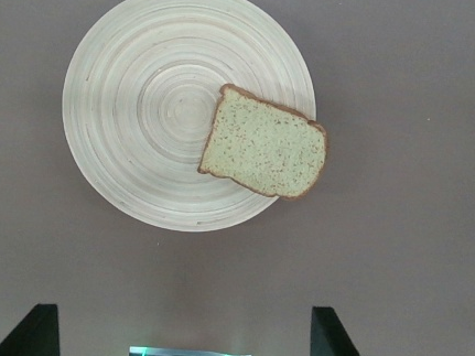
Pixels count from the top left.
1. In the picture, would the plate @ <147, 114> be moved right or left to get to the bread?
right
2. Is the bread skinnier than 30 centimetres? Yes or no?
yes
